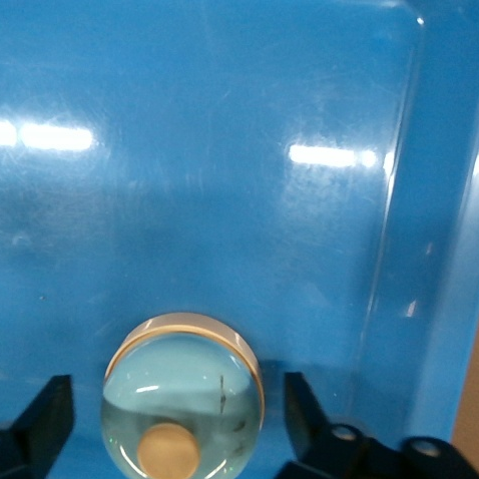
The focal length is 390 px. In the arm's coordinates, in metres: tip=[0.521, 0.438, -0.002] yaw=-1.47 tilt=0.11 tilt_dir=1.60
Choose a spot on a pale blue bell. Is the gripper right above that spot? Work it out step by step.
Pale blue bell: pixel (181, 401)
Where the gripper would land: (178, 383)
Error right in the image ≈ 0.007 m
Error up in the image ≈ 0.011 m (as if seen from straight overhead; perspective puts the point's pixel below the landing spot)
Image right, in the arm's axes = (cos(yaw), sin(yaw)) = (cos(-1.47), sin(-1.47)) = (0.101, -0.995)
Image up, in the arm's axes = (-sin(yaw), cos(yaw)) = (0.995, 0.101)
Move = error right × image right + error up × image up = 0.007 × (0.101, -0.995) + 0.011 × (0.995, 0.101) = (0.012, -0.006) m
New position = tip + move = (0.521, 0.438) + (0.012, -0.006) = (0.533, 0.432) m
Distance to move = √(0.012² + (-0.006)²) = 0.013 m
Lined up (within 0.02 m)? 0.013 < 0.02, so yes
